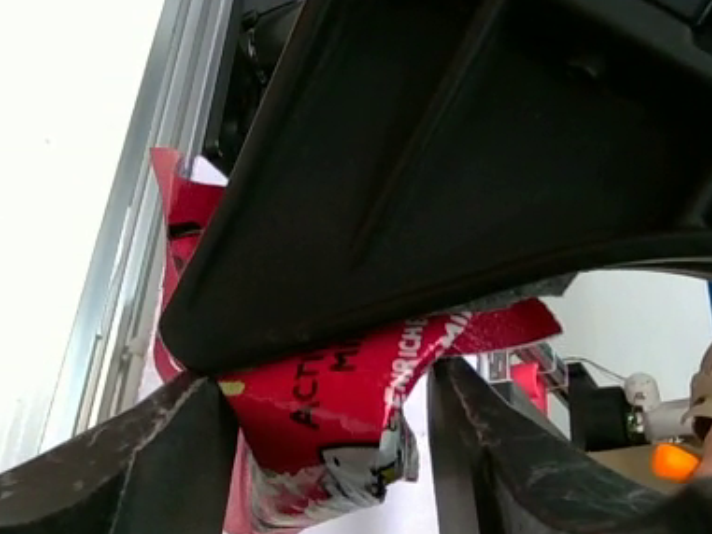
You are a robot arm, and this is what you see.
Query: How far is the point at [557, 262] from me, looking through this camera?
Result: 10.9 cm
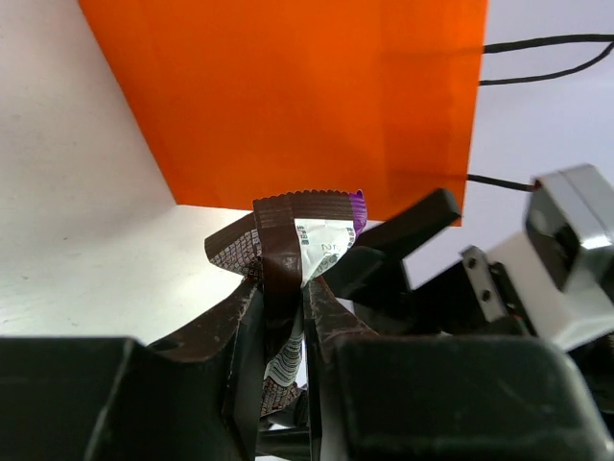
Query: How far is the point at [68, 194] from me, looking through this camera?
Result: 27.2 cm
